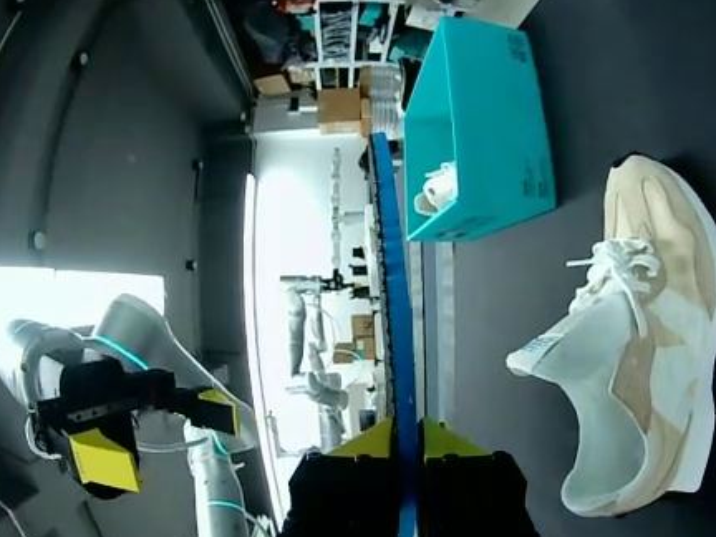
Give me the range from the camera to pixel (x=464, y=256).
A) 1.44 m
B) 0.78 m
B) 0.78 m
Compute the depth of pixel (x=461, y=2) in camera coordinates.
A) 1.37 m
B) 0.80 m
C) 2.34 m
C) 2.34 m
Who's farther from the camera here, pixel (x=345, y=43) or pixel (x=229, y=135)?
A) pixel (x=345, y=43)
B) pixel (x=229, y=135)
B) pixel (x=229, y=135)
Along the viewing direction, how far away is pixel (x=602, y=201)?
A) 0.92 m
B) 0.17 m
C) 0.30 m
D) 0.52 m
C) 0.30 m
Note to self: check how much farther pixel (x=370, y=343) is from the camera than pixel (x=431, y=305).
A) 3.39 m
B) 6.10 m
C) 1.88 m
A) 3.39 m
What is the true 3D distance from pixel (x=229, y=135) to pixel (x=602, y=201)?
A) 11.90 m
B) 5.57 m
B) 5.57 m
